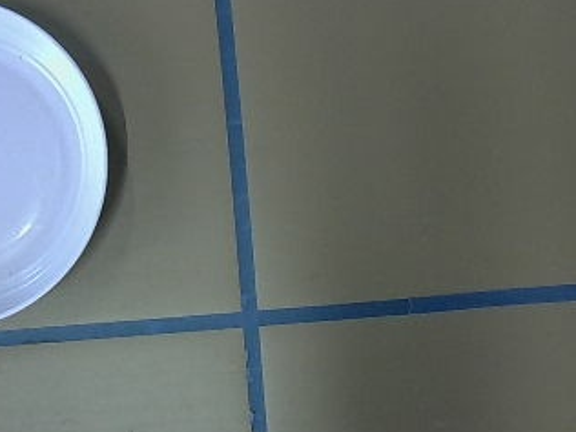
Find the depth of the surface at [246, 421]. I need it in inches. Looks like 20.4 in.
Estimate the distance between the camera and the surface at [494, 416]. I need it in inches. 20.3 in or so.
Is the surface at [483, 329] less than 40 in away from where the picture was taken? Yes.
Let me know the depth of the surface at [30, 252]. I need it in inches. Estimated at 20.1 in.
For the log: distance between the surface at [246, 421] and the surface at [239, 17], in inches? Straight line: 9.7 in.
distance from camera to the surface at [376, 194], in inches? The depth is 20.2 in.
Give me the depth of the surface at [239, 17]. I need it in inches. Maybe 20.1 in.
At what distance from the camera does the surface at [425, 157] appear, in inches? The depth is 20.2 in.
